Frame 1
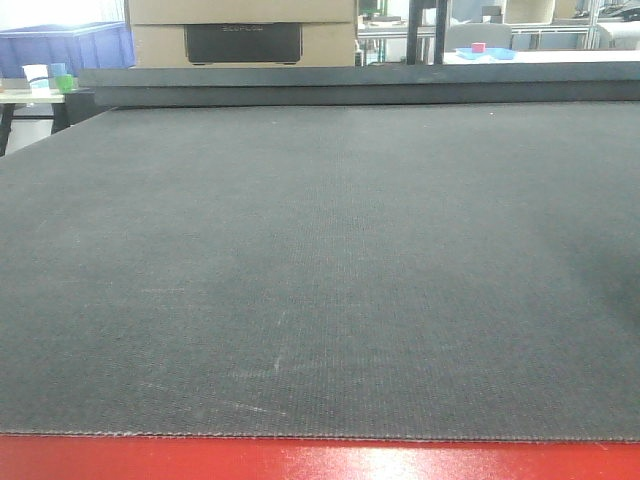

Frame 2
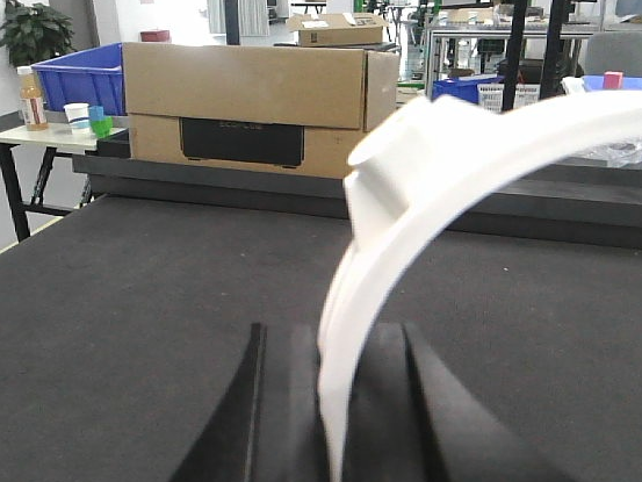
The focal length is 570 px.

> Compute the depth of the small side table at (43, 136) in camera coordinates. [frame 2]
1678 mm
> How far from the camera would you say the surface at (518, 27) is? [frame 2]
1643 mm
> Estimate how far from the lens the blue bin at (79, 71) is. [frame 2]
1708 mm
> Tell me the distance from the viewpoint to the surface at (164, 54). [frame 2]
1008 mm
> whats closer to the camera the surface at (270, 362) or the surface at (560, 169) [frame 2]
The surface at (270, 362)
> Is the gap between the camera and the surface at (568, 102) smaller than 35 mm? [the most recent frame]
No
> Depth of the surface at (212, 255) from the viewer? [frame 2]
908 mm
